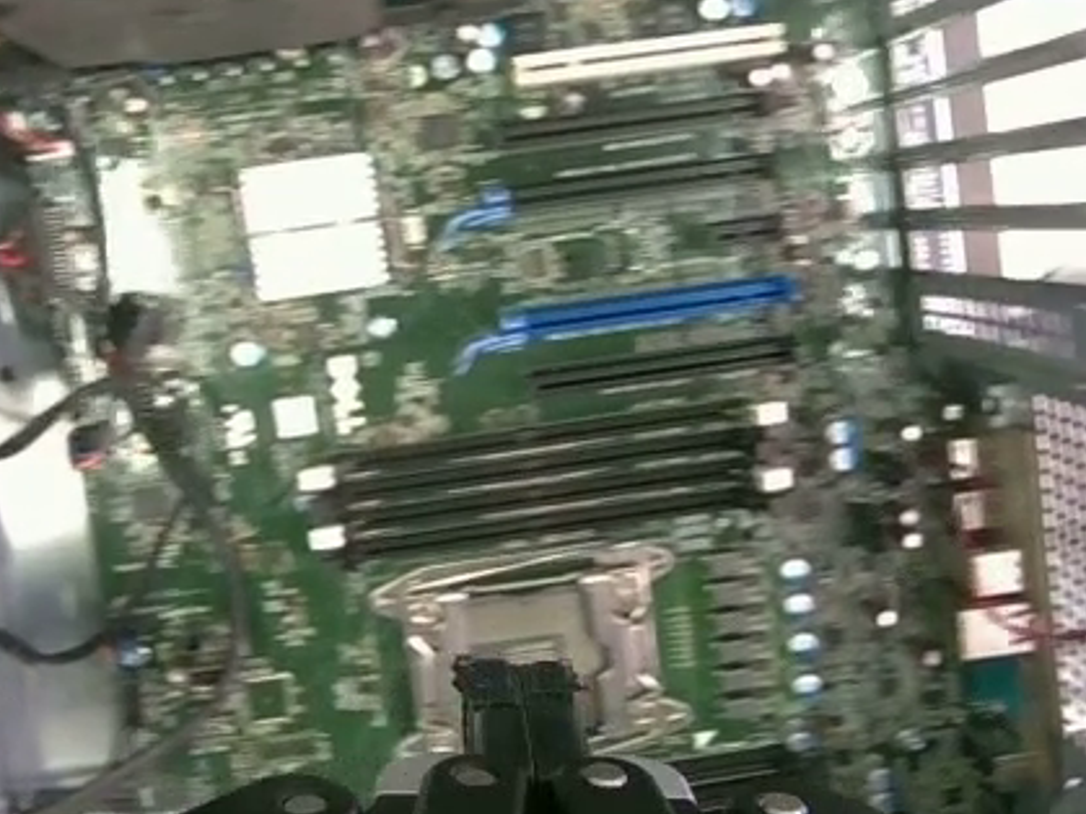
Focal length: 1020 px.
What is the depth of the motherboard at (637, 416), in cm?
35.0
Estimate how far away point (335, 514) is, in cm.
34.4
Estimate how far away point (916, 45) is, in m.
0.32
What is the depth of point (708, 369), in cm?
34.7
